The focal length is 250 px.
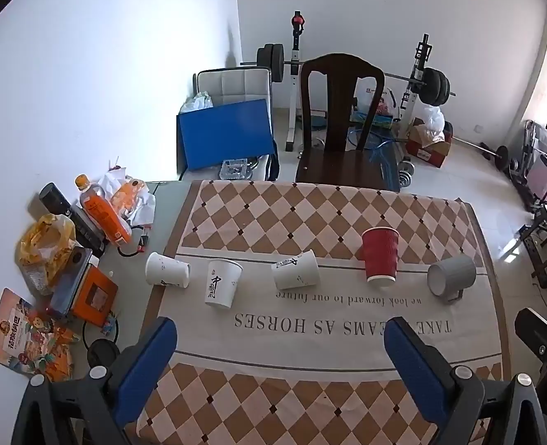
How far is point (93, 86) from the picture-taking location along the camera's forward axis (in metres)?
0.50

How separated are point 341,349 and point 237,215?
1.328 feet

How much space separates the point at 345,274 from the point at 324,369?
0.702ft

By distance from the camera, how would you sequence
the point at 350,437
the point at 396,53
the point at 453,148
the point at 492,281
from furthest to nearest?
the point at 453,148, the point at 396,53, the point at 492,281, the point at 350,437

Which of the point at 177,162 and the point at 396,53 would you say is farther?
the point at 396,53

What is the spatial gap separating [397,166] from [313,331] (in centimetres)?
169.3

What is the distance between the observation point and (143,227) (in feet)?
2.09

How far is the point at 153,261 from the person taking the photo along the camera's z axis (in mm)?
490

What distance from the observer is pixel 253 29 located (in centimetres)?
172.6

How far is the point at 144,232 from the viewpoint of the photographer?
0.62m

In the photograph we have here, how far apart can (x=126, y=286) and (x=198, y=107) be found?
0.94 m

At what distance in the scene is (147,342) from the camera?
8.5 cm

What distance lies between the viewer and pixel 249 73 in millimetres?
1147

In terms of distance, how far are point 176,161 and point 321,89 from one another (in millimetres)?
1657

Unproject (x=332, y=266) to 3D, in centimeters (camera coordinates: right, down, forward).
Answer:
(13.1, 9.7, 54.8)

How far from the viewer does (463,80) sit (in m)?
1.65

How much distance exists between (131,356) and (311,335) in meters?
0.44

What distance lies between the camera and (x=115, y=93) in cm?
60.4

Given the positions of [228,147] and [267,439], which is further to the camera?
[228,147]

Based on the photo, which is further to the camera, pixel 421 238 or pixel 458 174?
pixel 458 174

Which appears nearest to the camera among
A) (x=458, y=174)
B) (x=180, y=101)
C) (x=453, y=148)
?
(x=180, y=101)

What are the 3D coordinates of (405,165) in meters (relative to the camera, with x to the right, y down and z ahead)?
(1.019, -0.459, 1.740)

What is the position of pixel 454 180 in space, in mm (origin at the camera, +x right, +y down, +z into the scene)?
(1589, -413, 1806)
